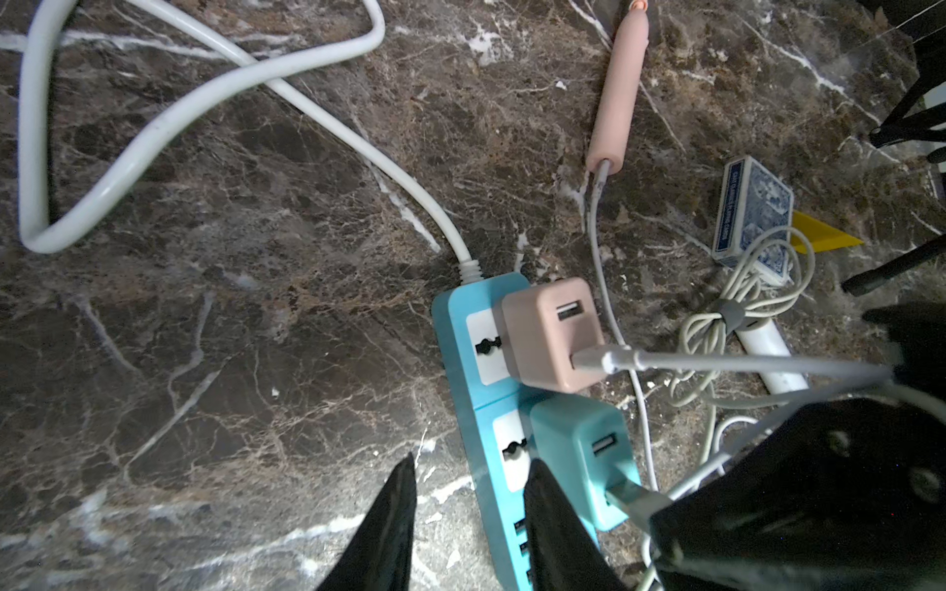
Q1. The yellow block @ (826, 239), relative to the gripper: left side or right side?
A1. right

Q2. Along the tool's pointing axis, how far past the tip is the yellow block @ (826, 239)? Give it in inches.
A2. 8.6 inches

